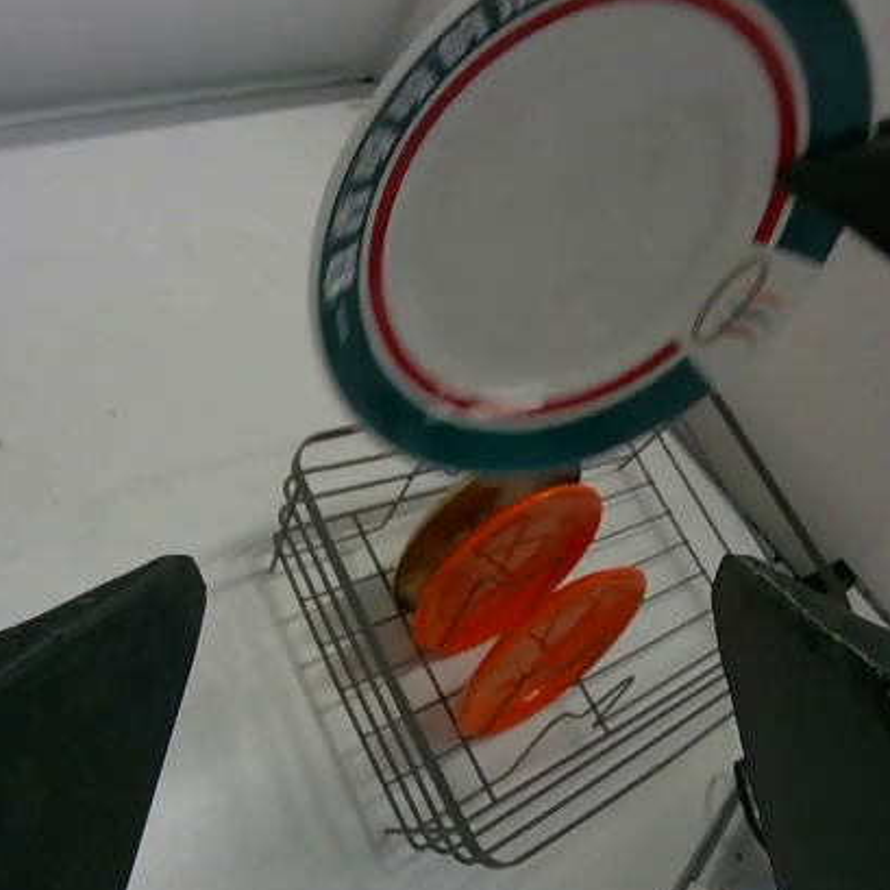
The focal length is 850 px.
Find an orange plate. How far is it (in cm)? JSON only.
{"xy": [573, 627], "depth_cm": 51.7}
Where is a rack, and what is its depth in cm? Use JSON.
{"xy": [486, 801], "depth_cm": 53.0}
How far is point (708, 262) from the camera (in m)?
0.314
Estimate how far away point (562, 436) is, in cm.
34.7
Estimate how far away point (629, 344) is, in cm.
33.4
